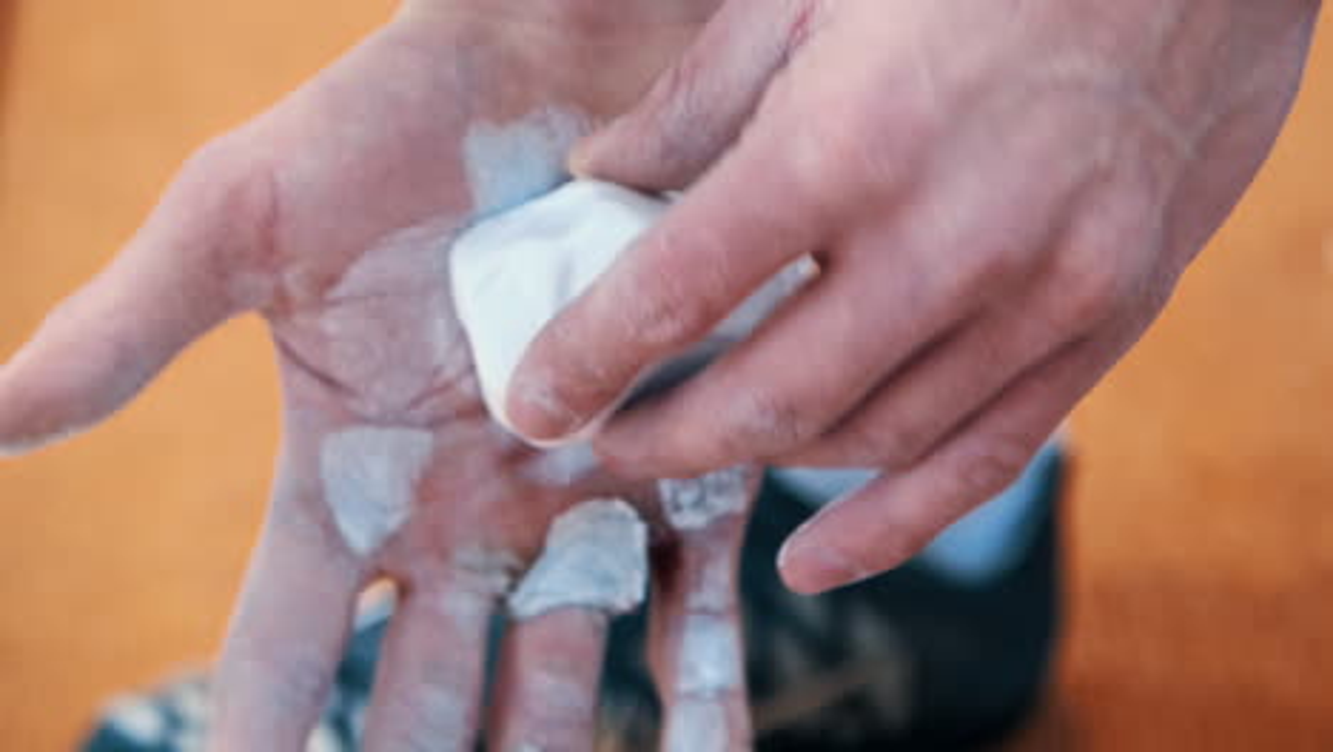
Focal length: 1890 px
[request] At what distance from the camera does the surface at (337, 385) appear? Round it. Spell it out.
[reply] Thirteen inches.
[request] what is distance of the surface at (491, 494) to the camera
Round it. Spell it out.
[reply] Thirteen inches.
[request] Let me know the depth of the white chalk block near (559, 272). Round it. Spell it out.
[reply] Twelve inches.
[request] What's the distance from my viewpoint to the surface at (437, 357)? Round it. Spell it out.
[reply] Thirteen inches.
[request] Is the surface at (32, 12) in excess of 40 inches from the lens? Yes or no?
[reply] No.
